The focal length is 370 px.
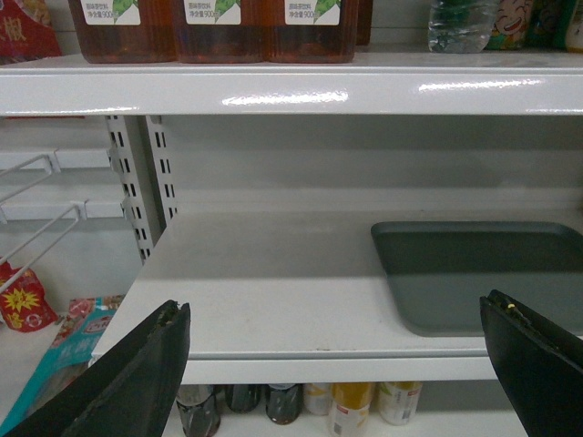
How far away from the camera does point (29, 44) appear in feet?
1.656

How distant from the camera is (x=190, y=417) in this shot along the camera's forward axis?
573 mm

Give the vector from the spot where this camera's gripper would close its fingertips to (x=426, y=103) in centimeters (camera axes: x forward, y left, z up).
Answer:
(15.8, -8.0, 11.0)

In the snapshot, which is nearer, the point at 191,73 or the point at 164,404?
the point at 164,404

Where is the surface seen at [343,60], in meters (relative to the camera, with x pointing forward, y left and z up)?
(0.301, -0.036, 0.137)

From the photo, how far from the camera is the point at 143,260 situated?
0.746 m

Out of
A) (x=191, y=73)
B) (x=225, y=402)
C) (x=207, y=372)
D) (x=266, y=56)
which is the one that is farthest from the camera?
(x=225, y=402)

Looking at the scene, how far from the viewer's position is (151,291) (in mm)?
501

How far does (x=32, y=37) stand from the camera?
507 mm

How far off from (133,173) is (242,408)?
18.11 inches

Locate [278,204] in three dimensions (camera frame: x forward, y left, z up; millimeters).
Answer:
(698, 41, 44)

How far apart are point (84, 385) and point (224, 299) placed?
1.399ft

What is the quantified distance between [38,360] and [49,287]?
5.76 inches

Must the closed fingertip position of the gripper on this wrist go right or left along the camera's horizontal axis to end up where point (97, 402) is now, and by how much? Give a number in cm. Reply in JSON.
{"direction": "left", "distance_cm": 4.4}

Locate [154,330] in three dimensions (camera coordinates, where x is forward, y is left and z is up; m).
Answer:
(0.082, 0.032, -0.023)

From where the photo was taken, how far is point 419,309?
46.0cm

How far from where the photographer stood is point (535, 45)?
452mm

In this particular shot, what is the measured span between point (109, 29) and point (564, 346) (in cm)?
34.1

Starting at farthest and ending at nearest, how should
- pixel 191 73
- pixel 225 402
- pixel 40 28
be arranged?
pixel 225 402, pixel 40 28, pixel 191 73

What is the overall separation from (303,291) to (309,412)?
28.3cm

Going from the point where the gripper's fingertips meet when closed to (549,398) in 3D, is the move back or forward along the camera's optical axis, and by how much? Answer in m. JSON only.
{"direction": "back", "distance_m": 0.022}

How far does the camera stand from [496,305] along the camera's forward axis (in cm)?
9.5

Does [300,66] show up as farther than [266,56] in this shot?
No

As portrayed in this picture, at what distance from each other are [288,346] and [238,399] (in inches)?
11.76

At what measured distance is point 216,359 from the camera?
1.348ft

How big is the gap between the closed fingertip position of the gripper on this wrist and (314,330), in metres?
0.351

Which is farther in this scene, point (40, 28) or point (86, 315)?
point (86, 315)
